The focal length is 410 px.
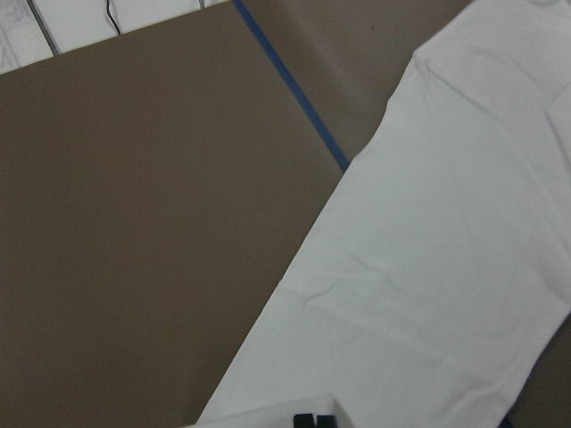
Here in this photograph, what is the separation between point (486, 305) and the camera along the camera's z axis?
1.081ft

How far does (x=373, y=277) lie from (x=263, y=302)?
9.2cm

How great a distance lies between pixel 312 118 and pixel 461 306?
0.724ft

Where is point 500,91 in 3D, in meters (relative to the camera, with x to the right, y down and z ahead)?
(0.223, -0.130, 0.430)

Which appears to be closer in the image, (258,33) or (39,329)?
(39,329)

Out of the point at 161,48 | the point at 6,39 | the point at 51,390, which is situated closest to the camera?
the point at 51,390

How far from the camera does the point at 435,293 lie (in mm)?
334

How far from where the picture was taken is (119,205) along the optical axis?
0.370 metres

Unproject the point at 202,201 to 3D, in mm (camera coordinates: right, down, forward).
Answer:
(-74, -14, 372)

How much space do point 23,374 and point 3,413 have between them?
2.7 cm

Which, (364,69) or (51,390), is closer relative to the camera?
(51,390)

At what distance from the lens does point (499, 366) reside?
0.309 meters

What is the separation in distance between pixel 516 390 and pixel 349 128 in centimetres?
26.1

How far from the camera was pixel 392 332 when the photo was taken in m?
0.321

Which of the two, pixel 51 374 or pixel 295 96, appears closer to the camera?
pixel 51 374

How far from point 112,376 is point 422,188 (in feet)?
0.981

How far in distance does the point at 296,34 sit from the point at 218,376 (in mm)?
366

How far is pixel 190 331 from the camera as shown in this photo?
32.1cm

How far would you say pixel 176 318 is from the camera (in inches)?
12.81

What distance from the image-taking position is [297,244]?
1.160 feet

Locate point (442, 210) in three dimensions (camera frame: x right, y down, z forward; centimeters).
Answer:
(13.8, -0.5, 36.7)

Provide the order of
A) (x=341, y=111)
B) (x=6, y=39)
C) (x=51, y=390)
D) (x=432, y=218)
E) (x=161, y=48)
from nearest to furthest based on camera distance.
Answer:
(x=51, y=390)
(x=432, y=218)
(x=341, y=111)
(x=161, y=48)
(x=6, y=39)

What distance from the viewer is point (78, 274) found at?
341 mm
